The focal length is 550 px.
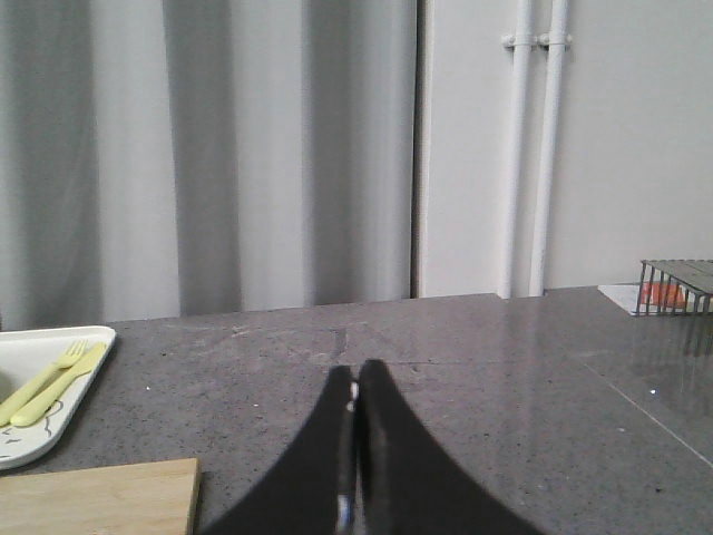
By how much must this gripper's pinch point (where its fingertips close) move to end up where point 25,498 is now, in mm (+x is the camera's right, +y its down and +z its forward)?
(-225, 133, 257)

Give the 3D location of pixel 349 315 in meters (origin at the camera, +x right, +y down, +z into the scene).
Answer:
(-0.005, 0.082, 0.734)

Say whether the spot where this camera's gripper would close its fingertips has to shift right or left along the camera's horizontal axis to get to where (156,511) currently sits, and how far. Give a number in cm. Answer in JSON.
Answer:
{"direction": "left", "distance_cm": 13.2}

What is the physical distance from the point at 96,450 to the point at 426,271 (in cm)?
48.3

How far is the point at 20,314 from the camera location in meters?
0.719

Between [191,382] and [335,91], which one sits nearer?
[191,382]

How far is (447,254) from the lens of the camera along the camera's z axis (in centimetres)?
79.0

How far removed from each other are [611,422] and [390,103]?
46.0cm

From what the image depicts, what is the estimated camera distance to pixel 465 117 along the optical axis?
29.20 inches

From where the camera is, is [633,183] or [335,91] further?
[633,183]

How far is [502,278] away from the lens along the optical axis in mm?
794

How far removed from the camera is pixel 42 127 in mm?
684

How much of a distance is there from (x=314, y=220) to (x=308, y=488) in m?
0.692

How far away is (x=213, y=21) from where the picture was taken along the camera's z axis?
2.297ft

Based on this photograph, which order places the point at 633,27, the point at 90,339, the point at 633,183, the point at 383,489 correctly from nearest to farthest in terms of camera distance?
1. the point at 383,489
2. the point at 90,339
3. the point at 633,27
4. the point at 633,183

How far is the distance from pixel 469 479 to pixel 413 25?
721 millimetres

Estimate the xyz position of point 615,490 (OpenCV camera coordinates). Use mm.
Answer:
(191, 172, 403)

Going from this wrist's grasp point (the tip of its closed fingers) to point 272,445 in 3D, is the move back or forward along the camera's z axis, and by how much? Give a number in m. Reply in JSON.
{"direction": "forward", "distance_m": 0.342}

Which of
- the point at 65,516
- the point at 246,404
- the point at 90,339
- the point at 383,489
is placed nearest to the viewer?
the point at 383,489

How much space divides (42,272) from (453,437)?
0.572m

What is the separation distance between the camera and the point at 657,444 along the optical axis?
0.456 m

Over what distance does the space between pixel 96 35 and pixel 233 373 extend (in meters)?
0.453

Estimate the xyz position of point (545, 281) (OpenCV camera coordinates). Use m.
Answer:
(0.284, 0.039, 0.815)

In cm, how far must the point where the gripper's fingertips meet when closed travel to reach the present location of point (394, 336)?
56.1

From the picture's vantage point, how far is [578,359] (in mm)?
606

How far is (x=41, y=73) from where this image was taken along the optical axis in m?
0.672
